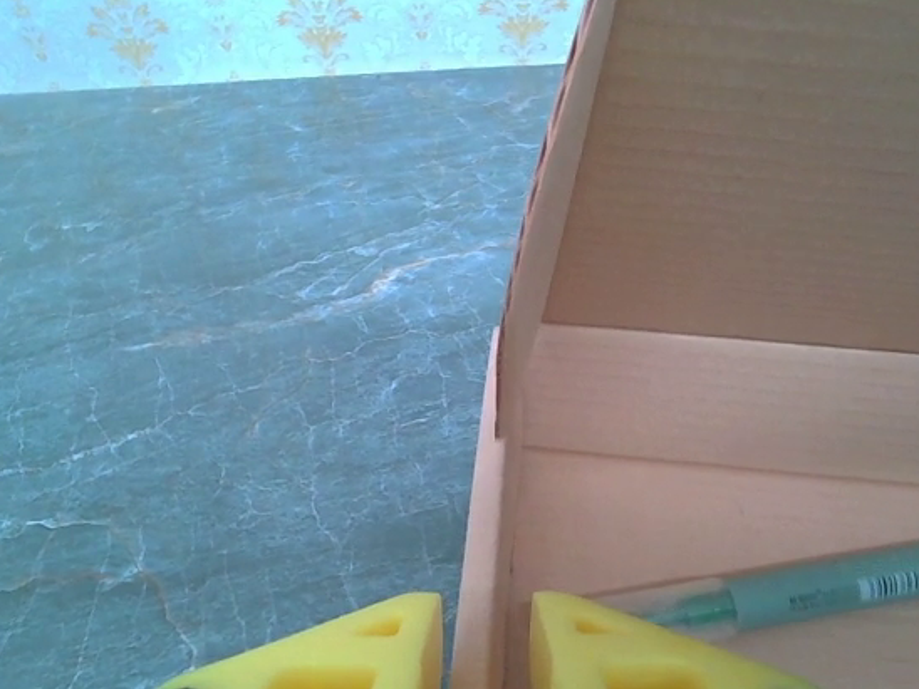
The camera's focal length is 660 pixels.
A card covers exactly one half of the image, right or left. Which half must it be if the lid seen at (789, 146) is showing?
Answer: left
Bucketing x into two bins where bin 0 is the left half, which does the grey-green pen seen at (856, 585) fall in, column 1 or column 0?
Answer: column 1
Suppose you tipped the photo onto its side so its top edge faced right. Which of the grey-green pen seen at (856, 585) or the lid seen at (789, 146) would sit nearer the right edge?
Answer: the lid
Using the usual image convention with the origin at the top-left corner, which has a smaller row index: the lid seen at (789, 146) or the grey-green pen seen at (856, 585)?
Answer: the lid
